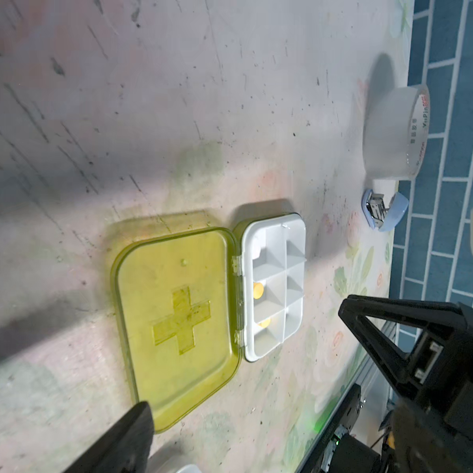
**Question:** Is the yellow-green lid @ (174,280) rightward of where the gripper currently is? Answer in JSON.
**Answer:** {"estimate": false}

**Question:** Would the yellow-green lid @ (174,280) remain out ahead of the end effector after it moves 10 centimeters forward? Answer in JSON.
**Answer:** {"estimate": false}

